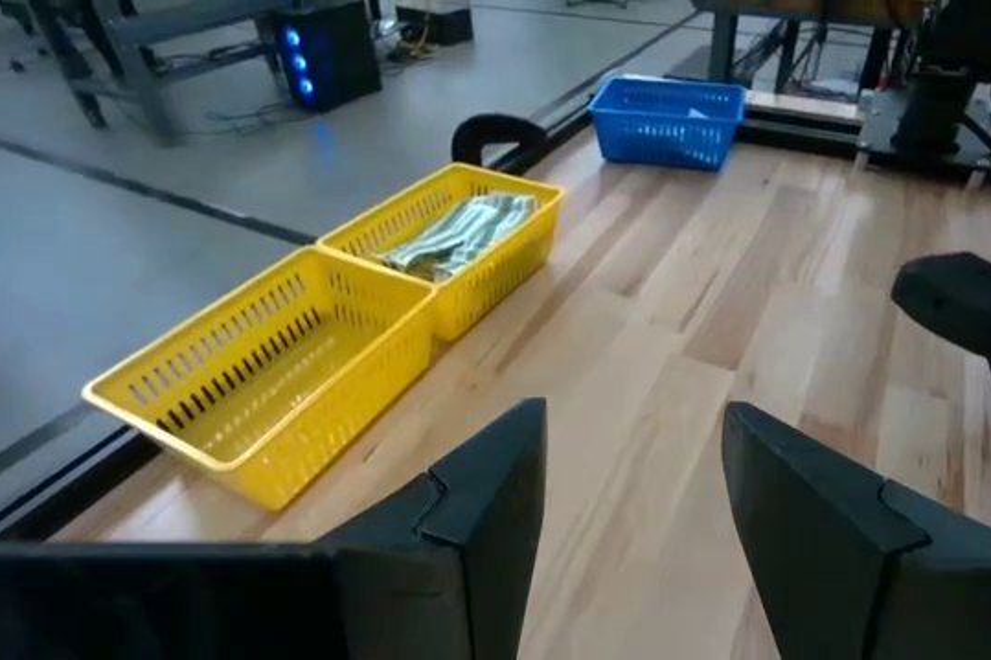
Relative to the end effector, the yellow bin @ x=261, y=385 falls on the left.
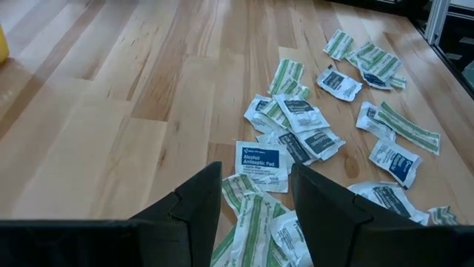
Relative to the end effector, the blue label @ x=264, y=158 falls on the right.
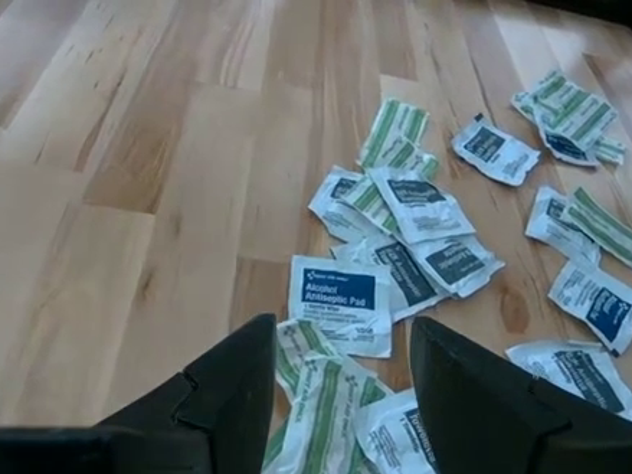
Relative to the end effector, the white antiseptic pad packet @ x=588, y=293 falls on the right.
